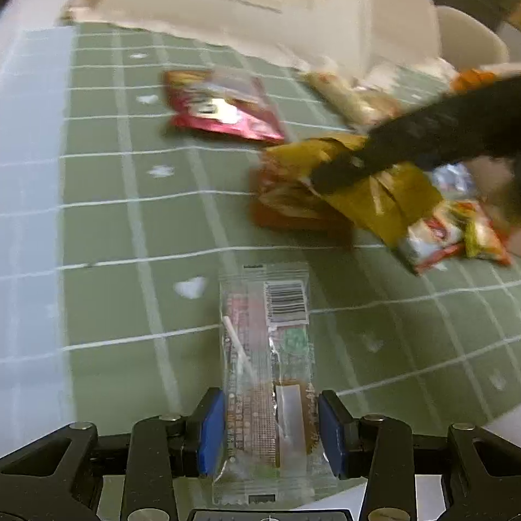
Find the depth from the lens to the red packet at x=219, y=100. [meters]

0.301

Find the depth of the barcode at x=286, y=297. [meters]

0.168

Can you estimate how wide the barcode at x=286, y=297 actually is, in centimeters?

1.7

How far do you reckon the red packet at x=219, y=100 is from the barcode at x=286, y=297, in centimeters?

21.5

